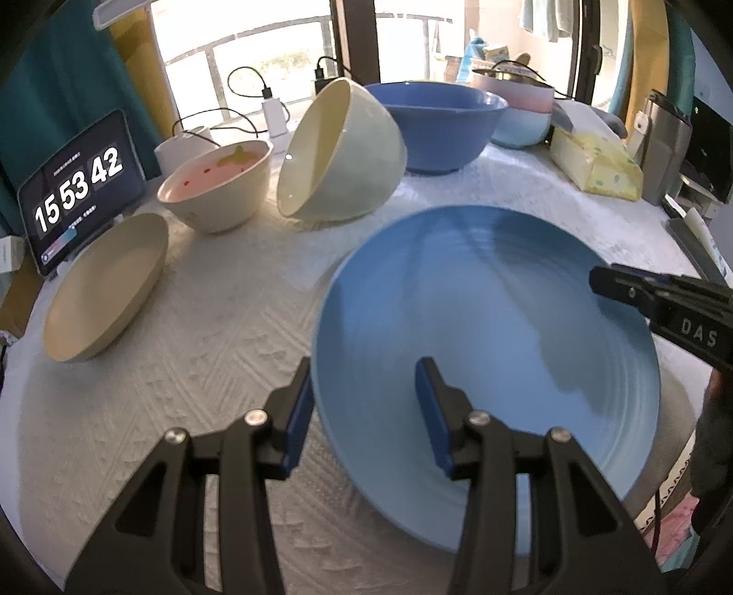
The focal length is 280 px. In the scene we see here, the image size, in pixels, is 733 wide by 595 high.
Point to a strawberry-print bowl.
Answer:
(216, 183)

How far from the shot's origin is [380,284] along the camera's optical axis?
15.1 cm

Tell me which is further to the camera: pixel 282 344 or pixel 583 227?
pixel 583 227

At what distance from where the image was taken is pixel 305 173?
0.24m

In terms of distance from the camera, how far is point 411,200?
23.9 centimetres

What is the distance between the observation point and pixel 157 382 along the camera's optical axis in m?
0.14

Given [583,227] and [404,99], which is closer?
[583,227]

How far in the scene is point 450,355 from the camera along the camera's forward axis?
14.0cm

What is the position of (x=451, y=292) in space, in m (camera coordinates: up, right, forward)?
(0.002, 0.051, 0.159)

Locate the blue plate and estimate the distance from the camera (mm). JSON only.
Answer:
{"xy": [486, 348], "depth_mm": 143}

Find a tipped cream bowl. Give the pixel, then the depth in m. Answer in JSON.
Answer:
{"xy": [339, 156], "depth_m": 0.148}

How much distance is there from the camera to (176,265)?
8.47 inches

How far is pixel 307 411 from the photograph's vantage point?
9.5 cm

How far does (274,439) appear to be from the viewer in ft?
0.24

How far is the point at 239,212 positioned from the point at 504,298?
0.22 meters

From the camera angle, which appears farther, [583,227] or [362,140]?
[583,227]

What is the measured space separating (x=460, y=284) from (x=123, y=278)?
12.39 inches

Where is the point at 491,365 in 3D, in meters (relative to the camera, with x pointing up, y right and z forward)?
(-0.038, 0.068, 0.138)

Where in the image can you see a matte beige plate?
(106, 289)

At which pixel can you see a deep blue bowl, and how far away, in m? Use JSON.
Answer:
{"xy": [440, 124], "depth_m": 0.193}

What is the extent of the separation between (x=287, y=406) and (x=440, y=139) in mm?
230

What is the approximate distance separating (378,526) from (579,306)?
0.17 metres
